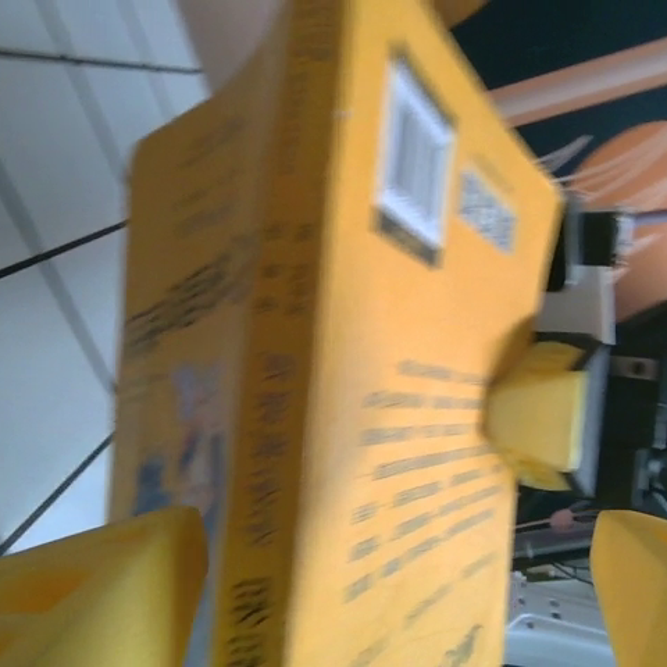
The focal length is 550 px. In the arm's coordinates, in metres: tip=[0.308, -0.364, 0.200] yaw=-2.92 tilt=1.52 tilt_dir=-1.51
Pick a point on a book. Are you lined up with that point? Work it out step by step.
Book: pixel (367, 349)
Going straight down, the gripper lands at: (314, 551)
Gap right in the image ~ -0.019 m, after correcting for the viewing angle (in raw pixels, the point is right of the landing spot)
Gap up in the image ~ 0.030 m
Image right, in the arm's axes = (cos(yaw), sin(yaw)) = (cos(-2.92), sin(-2.92)) = (-0.976, -0.220)
Image up, in the arm's axes = (-sin(yaw), cos(yaw)) = (0.220, -0.976)
Move = gap right * image right + gap up * image up = -0.019 * (-0.976, -0.220) + 0.030 * (0.220, -0.976) = (0.025, -0.025) m
Goal = tip + move = (0.308, -0.364) + (0.025, -0.025) = (0.333, -0.389) m
Length of the move = sqrt(0.025**2 + (-0.025)**2) = 0.035 m
Lined up (within 0.02 m)? 0.035 >= 0.02, so no
